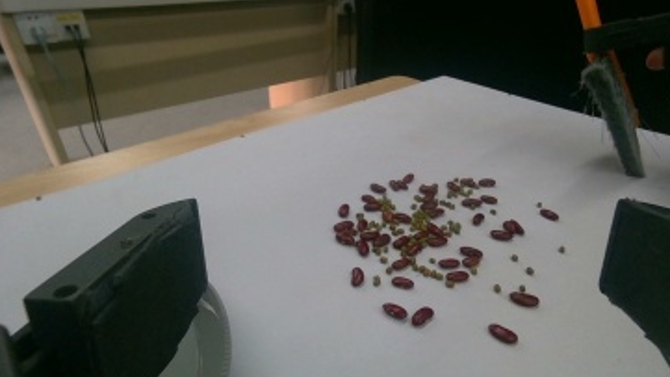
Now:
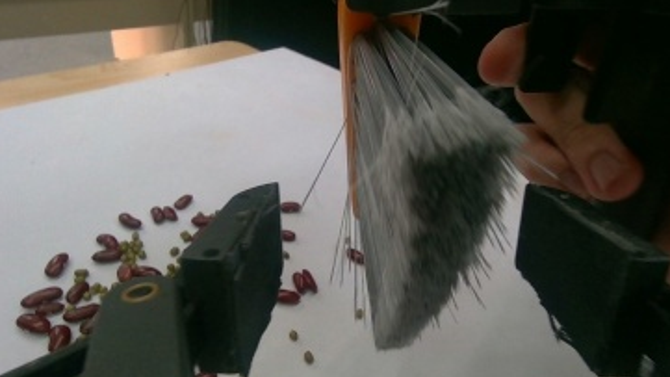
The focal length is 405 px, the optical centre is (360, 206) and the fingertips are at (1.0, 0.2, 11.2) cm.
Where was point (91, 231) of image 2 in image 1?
[355, 193]
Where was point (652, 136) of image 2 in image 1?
out of view
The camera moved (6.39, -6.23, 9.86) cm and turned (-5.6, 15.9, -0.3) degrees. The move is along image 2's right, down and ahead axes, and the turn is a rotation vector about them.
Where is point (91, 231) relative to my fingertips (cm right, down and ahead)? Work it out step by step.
Same point in image 1: (355, 193)
Lens distortion: small
Corrected for the turn = (355, 193) rotated by (5.6, -15.9, 0.3) degrees = (239, 151)
Shift in x = 239 − 91 = 148 px
Pixels from centre = 239 − 360 = -121 px
Depth = (focal length × move right − pixels from centre × move ahead) / shift = (405 × 6.39 − (-121) × 9.86) / 148 = (2587.95 − (-1193.06)) / 148 = 3781.01 / 148 = 25.5 cm
Right of the camera ≈ -17.1 cm
Down from the camera ≈ 1.6 cm
Offset = (right, down, depth) − fingertips = (-17.1, 1.6, 25.5) − (1.0, 0.2, 11.2) = (-18.1, 1.4, 14.3) cm
Between the fingers? no
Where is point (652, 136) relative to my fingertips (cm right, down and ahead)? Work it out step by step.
Same point in image 1: out of view, so can't triangulate
Depth ≈ 12.6 cm
Right of the camera = (x − centre x) × depth / focal length = (652 − 360) × 12.6 / 405 = 9.1 cm
Down from the camera = (y − centre y) × depth / focal length = (136 − 206) × 12.6 / 405 = -2.2 cm
Offset = (right, down, depth) − fingertips = (9.1, -2.2, 12.6) − (1.0, 0.2, 11.2) = (8.1, -2.4, 1.4) cm
Between the fingers? no
